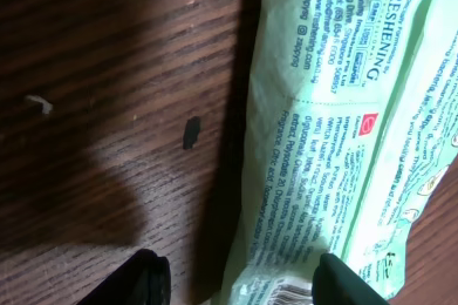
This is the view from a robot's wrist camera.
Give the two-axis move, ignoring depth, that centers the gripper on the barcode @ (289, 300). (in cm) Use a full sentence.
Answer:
For the TCP to aim directly at the barcode @ (289, 300), the required in-plane correction is 1.5 cm right and 1.4 cm down.
